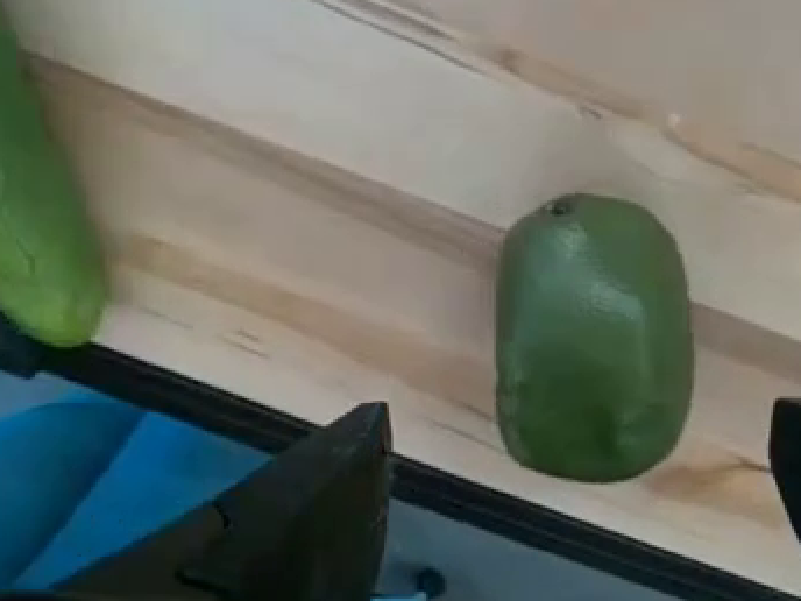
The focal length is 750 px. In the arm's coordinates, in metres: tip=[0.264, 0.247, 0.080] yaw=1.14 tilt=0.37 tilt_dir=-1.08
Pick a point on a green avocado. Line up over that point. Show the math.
Green avocado: at (594, 336)
Going straight down, the gripper lands at: (629, 226)
Error right in the image ≈ -0.003 m
Error up in the image ≈ -0.017 m
Image right, in the arm's axes = (cos(yaw), sin(yaw)) = (cos(1.14), sin(1.14)) = (0.418, 0.909)
Image up, in the arm's axes = (-sin(yaw), cos(yaw)) = (-0.909, 0.418)
Move = error right × image right + error up × image up = -0.003 × (0.418, 0.909) + (-0.017) × (-0.909, 0.418) = (0.014, -0.010) m
New position = tip + move = (0.264, 0.247) + (0.014, -0.010) = (0.278, 0.237) m
Length of the move = √(0.014² + (-0.010)²) = 0.017 m
Lined up already (within 0.02 m)? 0.017 < 0.02, so yes
